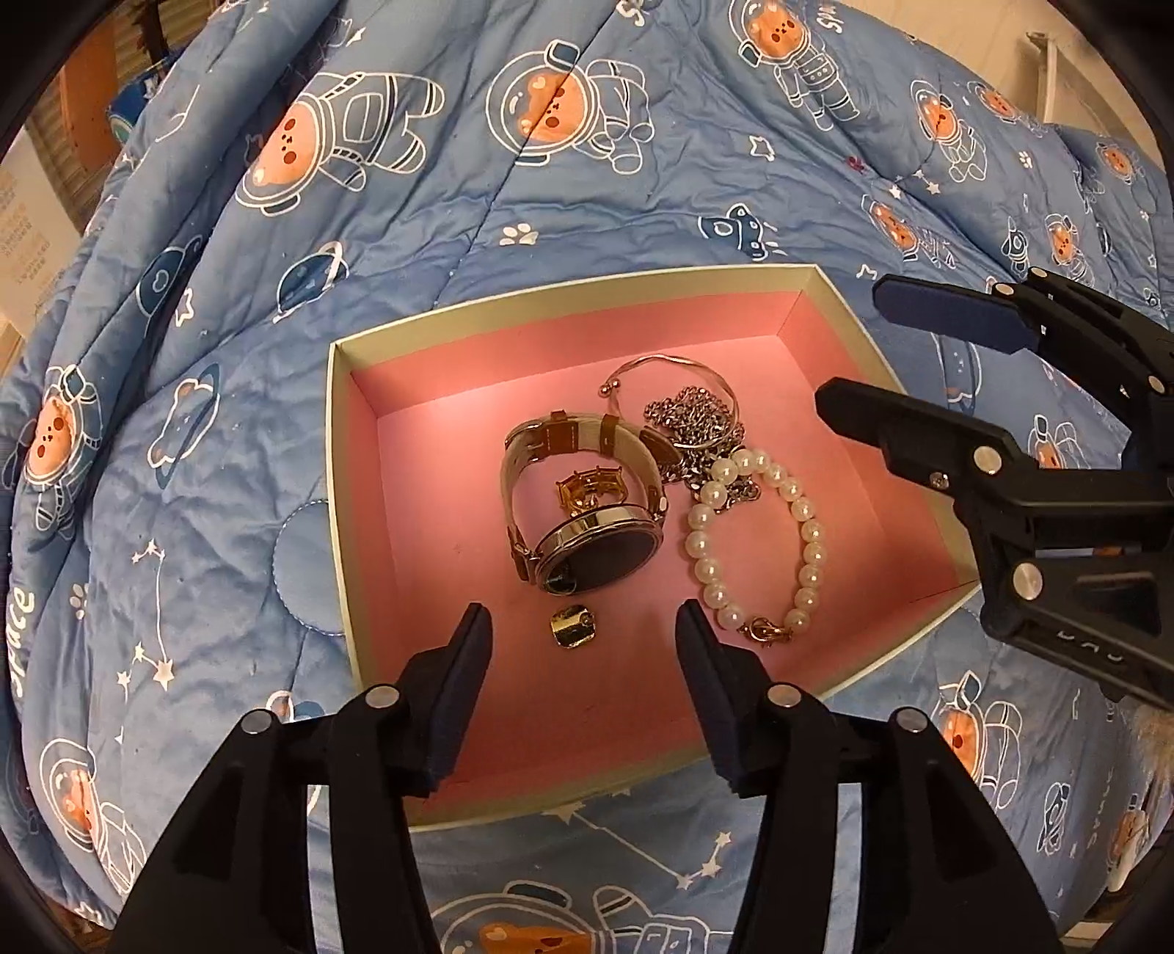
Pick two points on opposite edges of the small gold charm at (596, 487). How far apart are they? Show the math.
Physical span ≈ 2.4 cm
Endpoints: (559, 499), (623, 479)
Apparent span = √((623 − 559)² + (499 − 479)²) = 67 px
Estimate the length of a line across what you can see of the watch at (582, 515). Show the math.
Physical span ≈ 6.3 cm
Endpoints: (570, 594), (598, 415)
Apparent span = √((598 − 570)² + (594 − 415)²) = 181 px
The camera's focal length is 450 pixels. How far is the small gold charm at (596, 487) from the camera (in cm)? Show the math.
Depth = focal length × physical span ÷ apparent span = 450 × 2.4 ÷ 67 = 16.1 cm
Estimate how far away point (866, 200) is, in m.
0.261
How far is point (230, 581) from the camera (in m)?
0.138
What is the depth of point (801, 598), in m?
0.152
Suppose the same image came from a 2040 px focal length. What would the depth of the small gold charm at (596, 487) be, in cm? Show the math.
Depth = focal length × physical span ÷ apparent span = 2040 × 2.4 ÷ 67 = 73.1 cm
